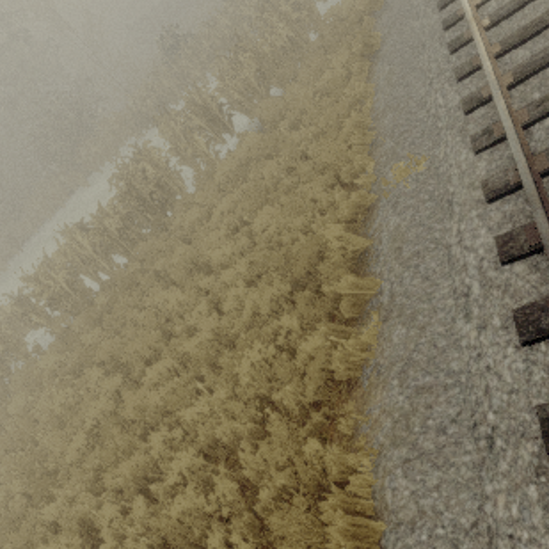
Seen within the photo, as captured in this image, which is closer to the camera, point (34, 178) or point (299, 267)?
point (299, 267)

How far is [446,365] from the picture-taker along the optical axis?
593cm

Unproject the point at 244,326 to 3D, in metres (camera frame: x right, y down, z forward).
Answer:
(-0.55, 0.82, 9.26)

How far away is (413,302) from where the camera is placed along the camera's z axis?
22.3 feet

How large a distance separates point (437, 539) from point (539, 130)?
4713 mm

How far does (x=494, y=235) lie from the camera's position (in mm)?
6477

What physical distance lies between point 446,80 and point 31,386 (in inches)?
449

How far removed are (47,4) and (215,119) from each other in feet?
67.9

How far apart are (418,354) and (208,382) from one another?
368cm

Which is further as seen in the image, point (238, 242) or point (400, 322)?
point (238, 242)

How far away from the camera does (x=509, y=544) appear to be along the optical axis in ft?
14.6

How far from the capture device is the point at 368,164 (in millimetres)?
10113

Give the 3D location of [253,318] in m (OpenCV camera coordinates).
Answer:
(-0.41, 0.71, 9.33)

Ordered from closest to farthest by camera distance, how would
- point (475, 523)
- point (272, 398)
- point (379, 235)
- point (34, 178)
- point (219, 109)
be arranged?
1. point (475, 523)
2. point (272, 398)
3. point (379, 235)
4. point (219, 109)
5. point (34, 178)

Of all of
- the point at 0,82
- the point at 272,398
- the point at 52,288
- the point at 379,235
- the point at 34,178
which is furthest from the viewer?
the point at 34,178

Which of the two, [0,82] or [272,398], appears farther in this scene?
[0,82]

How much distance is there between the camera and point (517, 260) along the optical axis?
6035 mm

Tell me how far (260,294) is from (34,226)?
26787 millimetres

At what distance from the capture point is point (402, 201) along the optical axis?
8291mm

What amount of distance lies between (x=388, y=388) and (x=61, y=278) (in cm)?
1149

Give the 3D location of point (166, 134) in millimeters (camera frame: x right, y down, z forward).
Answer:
(-3666, -4690, 18469)

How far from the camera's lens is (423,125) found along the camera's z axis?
9285mm

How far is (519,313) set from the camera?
5.54 metres
